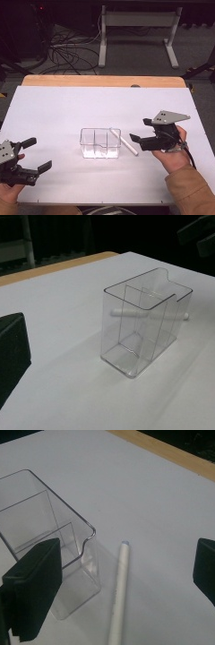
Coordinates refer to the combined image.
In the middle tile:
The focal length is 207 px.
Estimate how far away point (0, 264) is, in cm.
210.5
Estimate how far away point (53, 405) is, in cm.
22.4
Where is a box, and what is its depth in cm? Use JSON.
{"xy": [146, 323], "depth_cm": 21.6}
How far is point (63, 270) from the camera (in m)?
0.56
